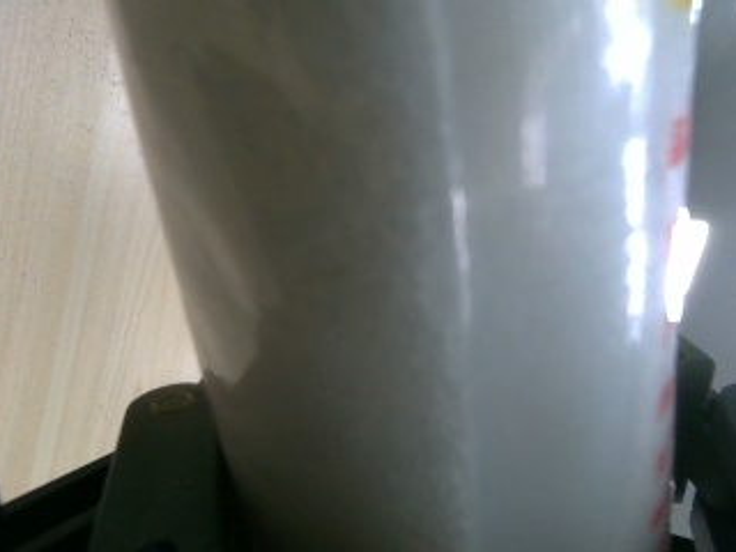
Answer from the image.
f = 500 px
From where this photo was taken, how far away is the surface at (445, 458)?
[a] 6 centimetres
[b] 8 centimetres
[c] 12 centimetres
a
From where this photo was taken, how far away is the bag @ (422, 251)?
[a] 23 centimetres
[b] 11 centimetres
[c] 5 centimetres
c
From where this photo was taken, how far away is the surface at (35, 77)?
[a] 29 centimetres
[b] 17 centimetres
b
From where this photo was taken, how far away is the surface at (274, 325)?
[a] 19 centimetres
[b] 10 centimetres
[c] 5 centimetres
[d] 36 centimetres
c
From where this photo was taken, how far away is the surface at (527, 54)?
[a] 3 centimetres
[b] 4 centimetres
b
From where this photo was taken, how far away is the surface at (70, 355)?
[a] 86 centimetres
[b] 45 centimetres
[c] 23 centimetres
c
